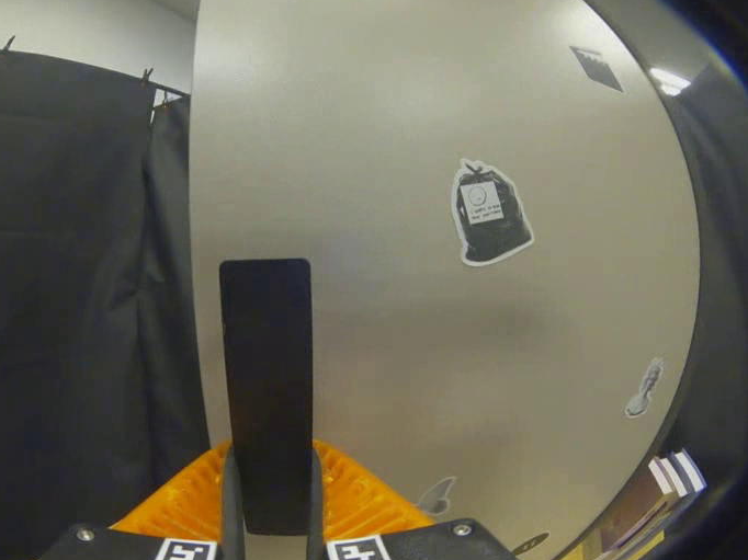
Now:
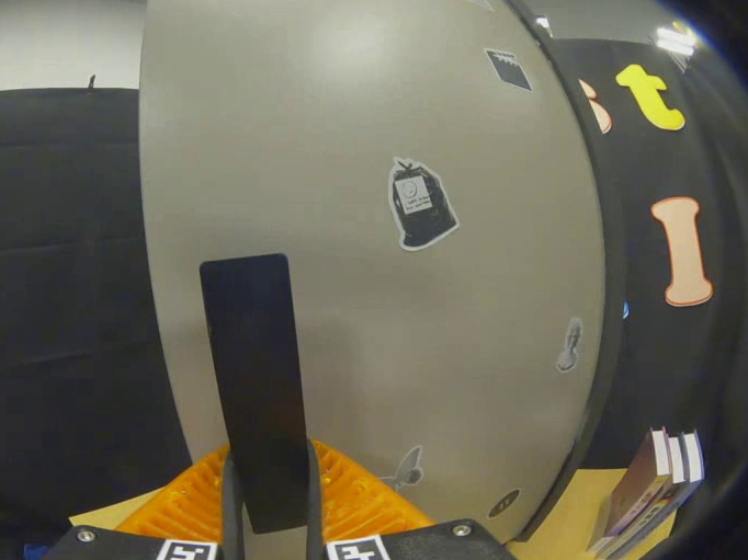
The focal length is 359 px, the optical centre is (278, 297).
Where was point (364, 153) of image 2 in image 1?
[432, 148]
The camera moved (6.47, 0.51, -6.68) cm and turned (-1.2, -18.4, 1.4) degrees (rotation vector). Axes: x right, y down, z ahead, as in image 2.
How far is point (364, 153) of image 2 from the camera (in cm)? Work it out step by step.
Match in image 1: (432, 148)
Lens distortion: too large to triangulate
Depth ≈ 17.9 cm
